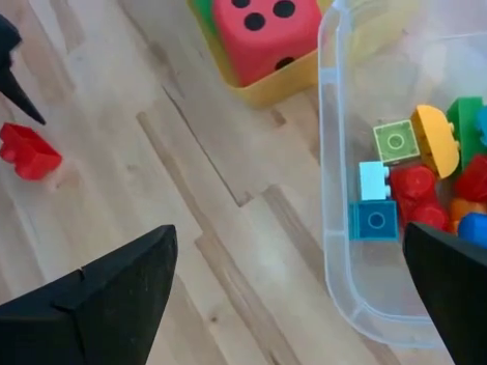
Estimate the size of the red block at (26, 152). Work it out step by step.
Physical size ≈ 6.8 cm
Opposite edges: (2, 128), (47, 173)
Apparent size = √((47 - 2)² + (173 - 128)²) = 64 px
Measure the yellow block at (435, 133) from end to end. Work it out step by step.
Physical size ≈ 6.1 cm
Opposite edges: (427, 105), (447, 177)
Apparent size = √((447 - 427)² + (177 - 105)²) = 75 px
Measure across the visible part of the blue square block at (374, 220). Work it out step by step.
Physical size ≈ 3.3 cm
Opposite edges: (374, 200), (374, 240)
Apparent size = 240 - 200 = 40 px
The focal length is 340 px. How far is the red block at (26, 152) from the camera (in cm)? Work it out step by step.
Distance from the camera = focal length × physical size / apparent size = 340 × 6.8 / 64 = 36.1 cm
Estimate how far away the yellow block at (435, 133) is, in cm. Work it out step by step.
Distance from the camera = focal length × physical size / apparent size = 340 × 6.1 / 75 = 27.7 cm
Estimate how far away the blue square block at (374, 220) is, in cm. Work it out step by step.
Distance from the camera = focal length × physical size / apparent size = 340 × 3.3 / 40 = 28.1 cm
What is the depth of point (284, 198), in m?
0.322
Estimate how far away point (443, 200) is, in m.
0.278
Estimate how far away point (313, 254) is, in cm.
30.8
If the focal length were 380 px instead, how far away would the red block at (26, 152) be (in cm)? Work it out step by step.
Distance from the camera = focal length × physical size / apparent size = 380 × 6.8 / 64 = 40.4 cm
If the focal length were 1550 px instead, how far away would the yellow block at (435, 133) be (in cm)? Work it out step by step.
Distance from the camera = focal length × physical size / apparent size = 1550 × 6.1 / 75 = 126.1 cm
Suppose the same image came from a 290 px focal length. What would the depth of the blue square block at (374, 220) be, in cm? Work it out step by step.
Distance from the camera = focal length × physical size / apparent size = 290 × 3.3 / 40 = 23.9 cm
